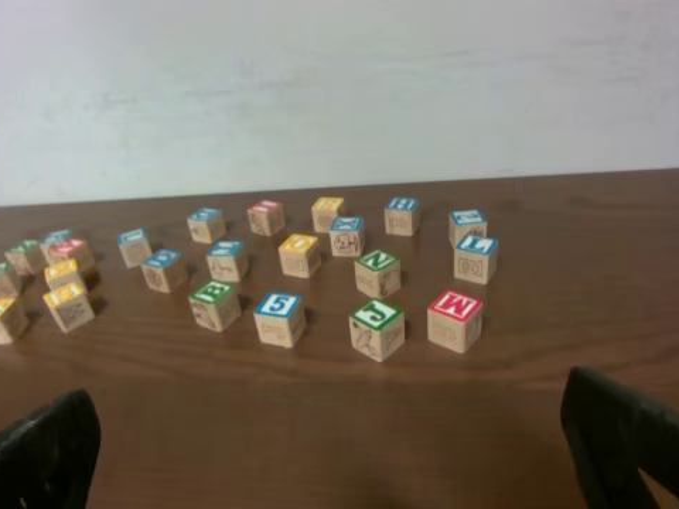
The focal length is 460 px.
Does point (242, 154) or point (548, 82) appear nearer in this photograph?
point (548, 82)

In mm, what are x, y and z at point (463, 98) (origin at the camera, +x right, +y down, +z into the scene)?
(147, -187, 553)

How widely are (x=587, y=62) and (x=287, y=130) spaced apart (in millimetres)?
356

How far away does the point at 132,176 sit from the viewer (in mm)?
663

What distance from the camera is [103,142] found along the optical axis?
2.099 feet

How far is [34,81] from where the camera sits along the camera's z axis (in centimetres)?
60.4

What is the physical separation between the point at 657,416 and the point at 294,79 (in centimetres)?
55.7

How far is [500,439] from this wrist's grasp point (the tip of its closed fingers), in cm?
22.2

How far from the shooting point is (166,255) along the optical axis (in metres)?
0.451

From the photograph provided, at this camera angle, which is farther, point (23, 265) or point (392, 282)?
point (23, 265)

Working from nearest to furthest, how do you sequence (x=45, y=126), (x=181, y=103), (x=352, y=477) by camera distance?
(x=352, y=477)
(x=181, y=103)
(x=45, y=126)

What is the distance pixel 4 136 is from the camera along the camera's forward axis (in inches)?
25.75

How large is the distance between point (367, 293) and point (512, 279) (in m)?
0.128

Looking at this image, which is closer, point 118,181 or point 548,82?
point 548,82

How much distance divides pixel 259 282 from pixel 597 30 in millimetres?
449

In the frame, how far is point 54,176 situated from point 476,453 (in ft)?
2.300

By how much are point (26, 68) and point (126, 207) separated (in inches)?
8.82

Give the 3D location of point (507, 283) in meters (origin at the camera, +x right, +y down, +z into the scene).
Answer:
(0.146, 0.025, 0.407)

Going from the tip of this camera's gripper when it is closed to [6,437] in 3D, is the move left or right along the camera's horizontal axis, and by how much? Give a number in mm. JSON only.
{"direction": "left", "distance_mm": 48}

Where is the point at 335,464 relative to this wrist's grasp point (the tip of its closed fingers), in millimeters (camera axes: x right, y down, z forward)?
(3, 91, 179)

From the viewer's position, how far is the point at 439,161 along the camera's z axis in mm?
598

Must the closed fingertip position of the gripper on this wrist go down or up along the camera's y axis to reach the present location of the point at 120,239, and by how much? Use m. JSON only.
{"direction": "up", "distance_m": 0.051}

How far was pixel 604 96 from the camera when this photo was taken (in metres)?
0.535

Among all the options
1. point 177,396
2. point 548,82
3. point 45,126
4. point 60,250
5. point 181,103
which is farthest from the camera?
point 45,126

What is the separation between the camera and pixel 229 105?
591 mm

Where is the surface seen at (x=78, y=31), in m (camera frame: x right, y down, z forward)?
(-0.334, -0.285, 0.564)

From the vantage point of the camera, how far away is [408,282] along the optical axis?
42.5 centimetres
